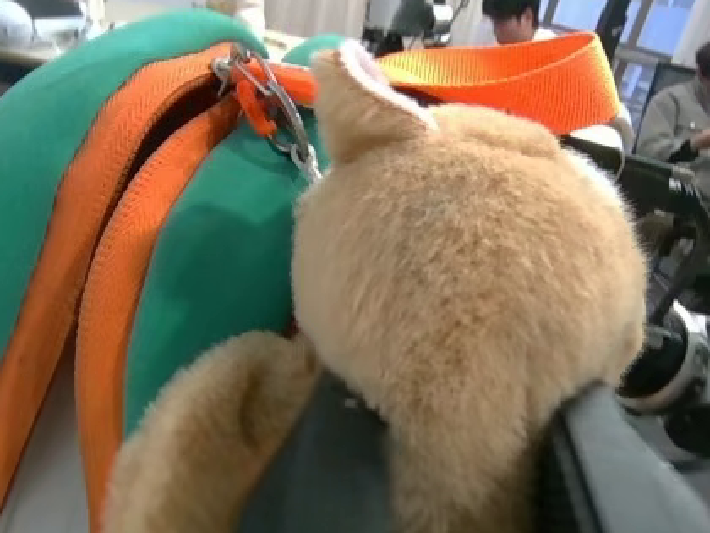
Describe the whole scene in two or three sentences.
A tan plush toy is held between dark gripper fingers in the foreground, next to a green object with orange straps and a metal clip. Behind it is a bright room with windows, dark mechanical equipment and a couple of people.
What distance is pixel column 455, row 484 from the camera at? (Unit: cm)
7.0 centimetres
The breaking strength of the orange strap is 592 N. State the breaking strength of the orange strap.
592 N
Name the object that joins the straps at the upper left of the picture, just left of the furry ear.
A metal clip
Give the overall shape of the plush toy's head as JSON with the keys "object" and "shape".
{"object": "plush toy's head", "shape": "rounded"}
For this image, determine the depth of the plush toy at column 448, row 303. (Unit: cm)
7.2 centimetres
